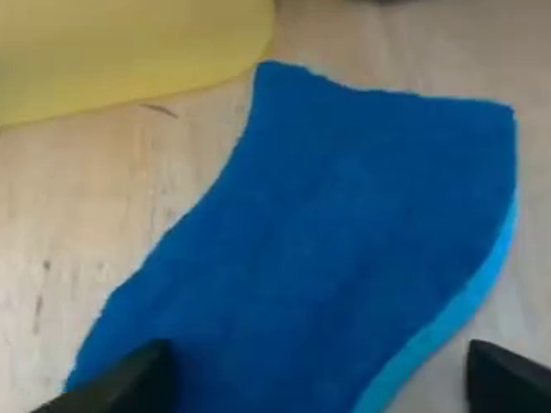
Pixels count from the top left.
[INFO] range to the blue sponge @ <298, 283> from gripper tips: 2 cm
